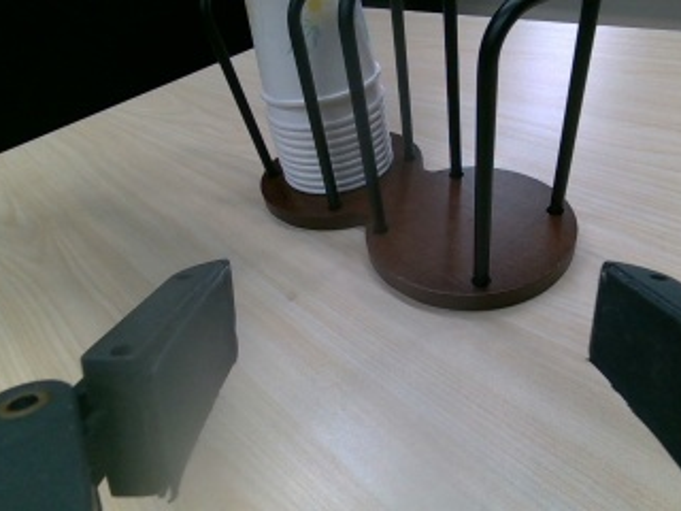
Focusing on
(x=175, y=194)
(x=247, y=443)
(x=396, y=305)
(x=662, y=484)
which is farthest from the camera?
(x=175, y=194)

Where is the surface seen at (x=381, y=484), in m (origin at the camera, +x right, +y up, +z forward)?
(0.014, -0.078, 0.156)

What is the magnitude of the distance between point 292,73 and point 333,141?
41mm

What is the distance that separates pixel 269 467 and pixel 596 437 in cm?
11.6

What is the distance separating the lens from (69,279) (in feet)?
0.94

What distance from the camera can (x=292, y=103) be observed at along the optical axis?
0.812 ft

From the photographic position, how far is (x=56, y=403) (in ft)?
0.21

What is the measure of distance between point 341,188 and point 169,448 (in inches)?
8.55

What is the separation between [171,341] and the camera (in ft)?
0.24

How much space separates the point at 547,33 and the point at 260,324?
43.7cm

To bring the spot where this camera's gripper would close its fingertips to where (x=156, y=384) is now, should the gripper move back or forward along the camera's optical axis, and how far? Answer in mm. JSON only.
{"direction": "back", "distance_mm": 44}

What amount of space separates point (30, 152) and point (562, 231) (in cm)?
48.0

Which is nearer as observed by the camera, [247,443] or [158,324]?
[158,324]

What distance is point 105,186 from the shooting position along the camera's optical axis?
14.75 inches

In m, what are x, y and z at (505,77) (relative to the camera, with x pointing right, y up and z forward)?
(0.146, 0.156, 0.396)

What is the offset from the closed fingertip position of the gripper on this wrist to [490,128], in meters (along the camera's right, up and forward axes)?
(0.034, 0.049, 0.039)

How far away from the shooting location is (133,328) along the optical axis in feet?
0.24

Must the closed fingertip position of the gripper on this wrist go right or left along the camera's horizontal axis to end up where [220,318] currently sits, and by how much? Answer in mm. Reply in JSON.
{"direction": "left", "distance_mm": 40}

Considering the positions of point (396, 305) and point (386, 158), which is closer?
point (396, 305)

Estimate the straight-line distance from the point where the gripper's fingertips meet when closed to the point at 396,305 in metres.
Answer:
0.11

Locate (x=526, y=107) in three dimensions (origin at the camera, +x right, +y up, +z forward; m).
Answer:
(0.144, 0.115, 0.348)

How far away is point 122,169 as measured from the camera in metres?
0.39

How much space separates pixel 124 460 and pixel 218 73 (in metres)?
0.55

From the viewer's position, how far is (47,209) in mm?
363

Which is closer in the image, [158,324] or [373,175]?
[158,324]

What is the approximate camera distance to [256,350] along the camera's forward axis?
0.21 m

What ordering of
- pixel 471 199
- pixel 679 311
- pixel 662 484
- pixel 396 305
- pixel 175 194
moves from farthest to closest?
pixel 175 194 > pixel 471 199 > pixel 396 305 > pixel 662 484 > pixel 679 311
